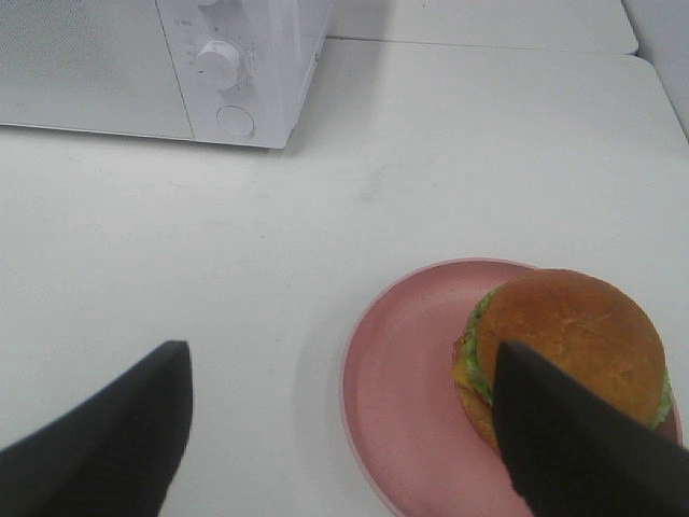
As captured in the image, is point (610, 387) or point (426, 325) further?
point (426, 325)

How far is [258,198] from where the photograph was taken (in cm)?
50.6

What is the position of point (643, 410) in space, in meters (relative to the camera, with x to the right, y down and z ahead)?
(0.148, 0.086, 0.269)

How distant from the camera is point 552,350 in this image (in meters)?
0.286

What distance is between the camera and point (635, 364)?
10.80 inches

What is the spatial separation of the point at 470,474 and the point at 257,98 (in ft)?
1.145

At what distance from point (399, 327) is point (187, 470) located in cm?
17.0

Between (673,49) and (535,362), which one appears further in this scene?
(673,49)

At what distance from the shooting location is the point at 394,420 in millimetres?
355

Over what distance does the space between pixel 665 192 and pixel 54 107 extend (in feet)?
1.941

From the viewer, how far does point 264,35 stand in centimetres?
43.9

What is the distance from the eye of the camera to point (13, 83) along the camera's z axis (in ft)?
1.699

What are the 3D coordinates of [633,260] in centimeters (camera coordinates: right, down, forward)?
(24.1, 1.9, 45.2)

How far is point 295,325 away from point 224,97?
8.76 inches

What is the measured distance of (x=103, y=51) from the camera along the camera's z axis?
1.561 ft

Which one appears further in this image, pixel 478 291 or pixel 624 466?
pixel 478 291

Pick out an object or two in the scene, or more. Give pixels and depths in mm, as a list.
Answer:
- burger [566,339]: 287 mm
- pink plate [404,378]: 375 mm

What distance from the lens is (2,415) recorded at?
0.369 meters
